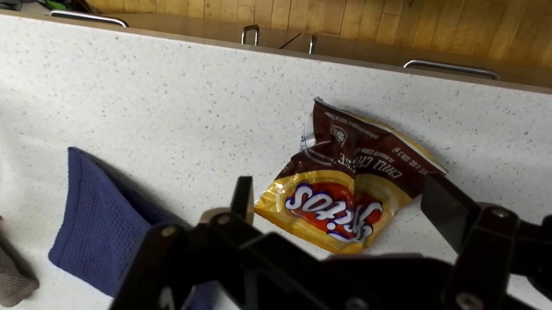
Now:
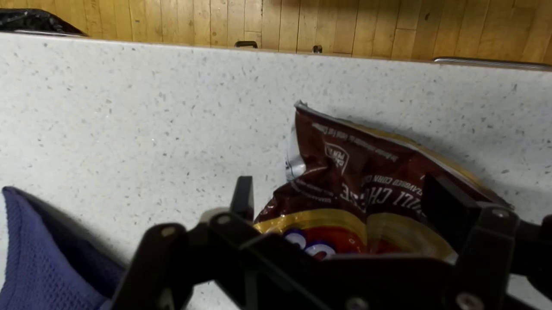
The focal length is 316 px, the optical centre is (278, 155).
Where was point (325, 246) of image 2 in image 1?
[325, 195]
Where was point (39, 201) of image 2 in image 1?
[98, 159]
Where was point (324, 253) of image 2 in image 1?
[324, 200]
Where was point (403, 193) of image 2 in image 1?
[379, 161]
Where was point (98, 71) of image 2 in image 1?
[158, 61]
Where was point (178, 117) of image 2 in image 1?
[220, 99]
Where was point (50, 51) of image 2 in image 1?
[120, 43]
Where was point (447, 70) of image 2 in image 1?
[415, 78]
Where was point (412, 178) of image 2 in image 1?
[386, 151]
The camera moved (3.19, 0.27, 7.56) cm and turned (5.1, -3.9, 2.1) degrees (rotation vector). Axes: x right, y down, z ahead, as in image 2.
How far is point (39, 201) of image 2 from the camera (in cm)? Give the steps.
Same point in image 1: (98, 159)
Lens distortion: small
With the camera's turn undone = (98, 159) rotated by (-5.1, 3.9, -2.1) degrees = (125, 193)
Shift in x = 125 - 39 = 86 px
Pixels from centre = 125 - 278 = -153 px
Depth = (focal length * move right - pixels from centre * move ahead) / shift = (316 * 3.19 - (-153) * 7.56) / 86 = (1008.04 - (-1156.68)) / 86 = 2164.72 / 86 = 25.2 cm
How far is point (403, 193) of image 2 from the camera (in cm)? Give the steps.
Same point in image 1: (379, 161)
Lens distortion: small
With the camera's turn undone = (379, 161) rotated by (-5.1, 3.9, -2.1) degrees = (405, 186)
Shift in y = 186 - 193 = -7 px, too small to triangulate
Depth ~ 15.3 cm
